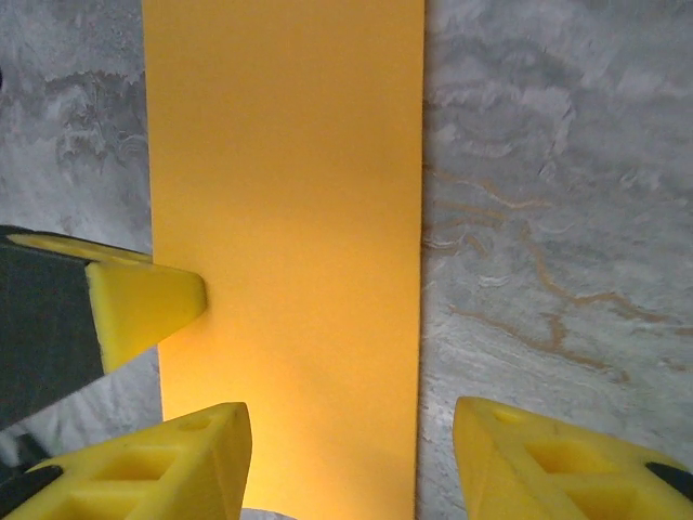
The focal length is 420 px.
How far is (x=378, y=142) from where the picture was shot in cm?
13.3

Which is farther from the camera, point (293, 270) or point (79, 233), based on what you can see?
point (79, 233)

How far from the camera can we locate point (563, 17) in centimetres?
10.3

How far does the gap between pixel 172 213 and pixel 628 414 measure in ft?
0.512

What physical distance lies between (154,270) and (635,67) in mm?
146

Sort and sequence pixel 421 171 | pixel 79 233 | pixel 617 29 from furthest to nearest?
pixel 79 233 > pixel 421 171 > pixel 617 29

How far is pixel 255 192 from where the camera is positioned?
5.86 inches

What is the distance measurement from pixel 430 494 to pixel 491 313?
64 millimetres

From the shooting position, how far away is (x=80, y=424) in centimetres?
34.9

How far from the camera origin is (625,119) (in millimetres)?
96

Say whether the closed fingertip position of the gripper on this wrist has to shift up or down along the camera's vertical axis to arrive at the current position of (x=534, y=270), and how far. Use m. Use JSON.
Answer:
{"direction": "up", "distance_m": 0.033}

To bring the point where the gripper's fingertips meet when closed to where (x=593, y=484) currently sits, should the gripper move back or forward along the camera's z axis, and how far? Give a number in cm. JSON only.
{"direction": "back", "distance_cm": 3.5}

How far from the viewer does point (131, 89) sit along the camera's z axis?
25.6 cm

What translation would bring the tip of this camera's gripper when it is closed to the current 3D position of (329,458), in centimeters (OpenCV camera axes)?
(-0.7, 3.4, 5.4)

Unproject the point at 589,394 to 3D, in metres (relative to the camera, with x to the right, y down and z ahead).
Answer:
(0.060, 0.033, 0.104)

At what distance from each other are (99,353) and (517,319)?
4.89 inches

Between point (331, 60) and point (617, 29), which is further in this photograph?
point (331, 60)

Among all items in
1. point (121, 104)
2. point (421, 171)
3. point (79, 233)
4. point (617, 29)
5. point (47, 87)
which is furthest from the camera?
point (47, 87)

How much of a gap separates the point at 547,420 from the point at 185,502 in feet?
0.207

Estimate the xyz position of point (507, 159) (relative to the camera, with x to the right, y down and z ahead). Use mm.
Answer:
(43, -27, 114)

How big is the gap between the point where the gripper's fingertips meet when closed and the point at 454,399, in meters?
0.047

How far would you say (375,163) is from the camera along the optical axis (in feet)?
0.440

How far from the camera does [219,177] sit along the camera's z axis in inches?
6.03

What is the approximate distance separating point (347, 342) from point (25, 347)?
0.097m

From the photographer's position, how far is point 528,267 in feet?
0.368

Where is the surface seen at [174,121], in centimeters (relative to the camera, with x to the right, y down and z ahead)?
(-6.5, -5.2, 15.8)

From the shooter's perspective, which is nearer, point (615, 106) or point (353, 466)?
point (615, 106)
